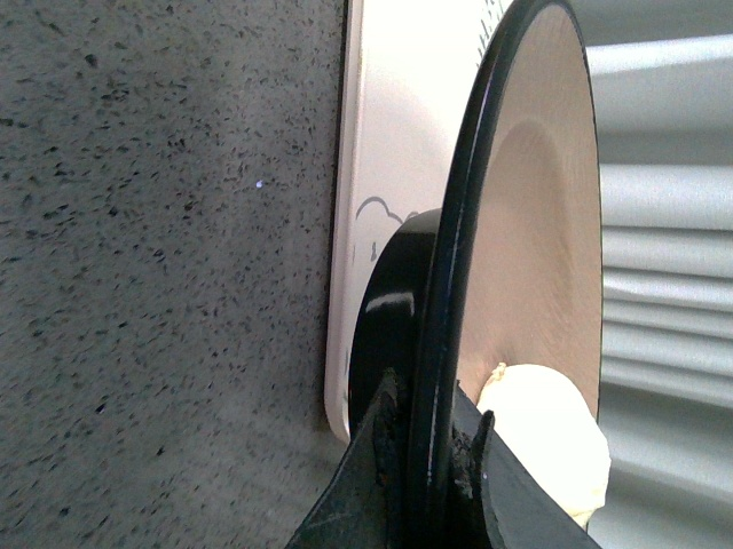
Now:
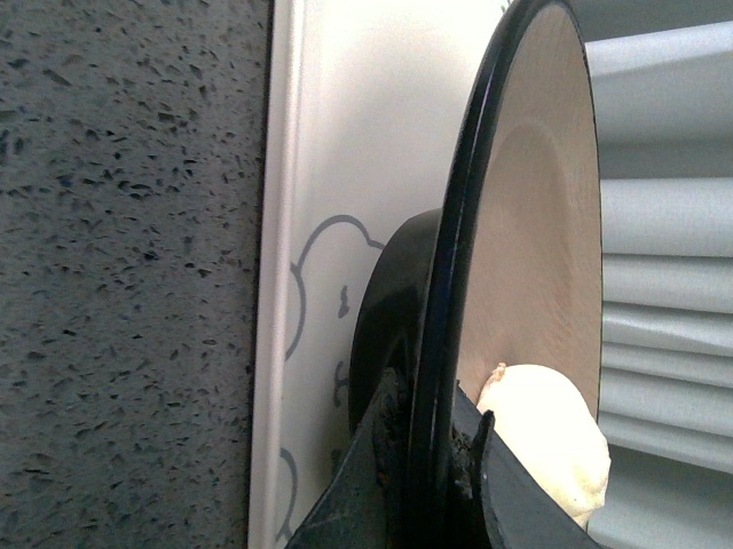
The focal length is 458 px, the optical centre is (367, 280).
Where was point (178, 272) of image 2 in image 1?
[297, 230]
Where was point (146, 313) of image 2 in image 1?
[285, 251]
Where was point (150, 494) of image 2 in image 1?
[285, 347]
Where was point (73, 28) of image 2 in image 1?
[263, 108]
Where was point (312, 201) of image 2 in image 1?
[360, 189]
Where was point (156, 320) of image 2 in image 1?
[288, 255]
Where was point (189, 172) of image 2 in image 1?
[302, 175]
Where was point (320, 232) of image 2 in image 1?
[361, 210]
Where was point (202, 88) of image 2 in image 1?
[308, 128]
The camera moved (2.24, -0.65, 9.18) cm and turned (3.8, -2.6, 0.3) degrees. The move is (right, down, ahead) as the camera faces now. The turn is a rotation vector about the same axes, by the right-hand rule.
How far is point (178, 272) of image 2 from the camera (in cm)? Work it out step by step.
Same point in image 1: (297, 230)
Lens distortion: small
With the camera's turn undone = (297, 230) rotated by (-3.8, 2.6, -0.3) degrees = (318, 261)
Shift in x = 318 - 178 = 140 px
Pixels from centre = 318 - 367 = -49 px
Depth = (focal length * move right - pixels from centre * move ahead) / shift = (458 * 2.24 - (-49) * 9.18) / 140 = (1025.92 - (-449.82)) / 140 = 1475.74 / 140 = 10.5 cm
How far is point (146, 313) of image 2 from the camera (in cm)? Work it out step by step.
Same point in image 1: (285, 251)
Lens distortion: small
With the camera's turn undone = (285, 251) rotated by (-3.8, 2.6, -0.3) degrees = (306, 282)
Shift in x = 306 - 146 = 160 px
Pixels from centre = 306 - 367 = -61 px
Depth = (focal length * move right - pixels from centre * move ahead) / shift = (458 * 2.24 - (-61) * 9.18) / 160 = (1025.92 - (-559.98)) / 160 = 1585.9 / 160 = 9.9 cm
